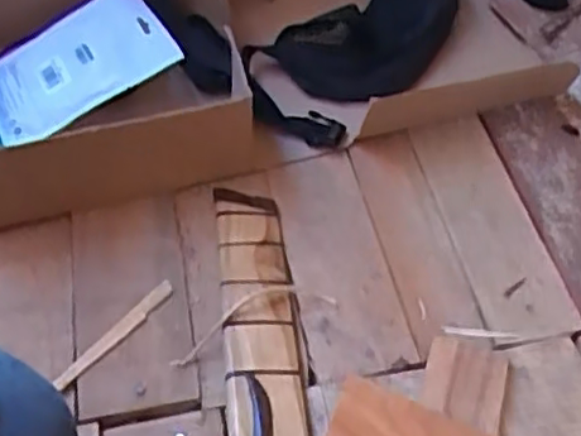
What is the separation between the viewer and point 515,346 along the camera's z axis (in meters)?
0.624

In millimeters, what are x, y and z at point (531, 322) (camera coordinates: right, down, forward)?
(197, 86, 638)

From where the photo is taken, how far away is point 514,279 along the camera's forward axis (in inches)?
26.03

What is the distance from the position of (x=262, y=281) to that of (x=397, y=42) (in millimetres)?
315

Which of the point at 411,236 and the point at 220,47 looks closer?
the point at 411,236

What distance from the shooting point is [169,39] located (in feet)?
2.690

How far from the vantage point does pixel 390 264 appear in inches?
26.77

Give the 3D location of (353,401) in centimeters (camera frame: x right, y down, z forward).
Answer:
(4.4, 12.7, 55.1)

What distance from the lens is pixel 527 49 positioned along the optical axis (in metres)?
0.883

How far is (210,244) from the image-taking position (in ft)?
2.258

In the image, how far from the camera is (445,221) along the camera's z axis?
2.374 ft

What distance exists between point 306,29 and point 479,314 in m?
0.365

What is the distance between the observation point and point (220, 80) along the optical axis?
2.804ft

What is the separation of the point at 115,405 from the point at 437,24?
1.544 ft

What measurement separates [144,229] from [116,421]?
187mm

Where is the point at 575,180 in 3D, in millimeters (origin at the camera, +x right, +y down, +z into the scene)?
(272, -36, 737)

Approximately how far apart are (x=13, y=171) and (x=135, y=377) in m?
0.197

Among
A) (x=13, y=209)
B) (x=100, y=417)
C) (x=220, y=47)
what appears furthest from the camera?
(x=220, y=47)

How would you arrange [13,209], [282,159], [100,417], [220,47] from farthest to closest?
[220,47] > [282,159] > [13,209] > [100,417]

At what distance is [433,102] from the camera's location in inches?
29.43

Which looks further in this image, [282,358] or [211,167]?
[211,167]

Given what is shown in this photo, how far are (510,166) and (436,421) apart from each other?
0.306 meters

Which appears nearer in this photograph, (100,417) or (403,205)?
(100,417)
